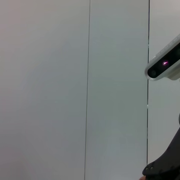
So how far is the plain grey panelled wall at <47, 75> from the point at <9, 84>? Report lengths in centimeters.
8.8 cm
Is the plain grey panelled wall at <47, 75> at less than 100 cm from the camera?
yes
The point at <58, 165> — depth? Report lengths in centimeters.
48.9 cm
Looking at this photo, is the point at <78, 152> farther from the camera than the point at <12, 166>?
yes
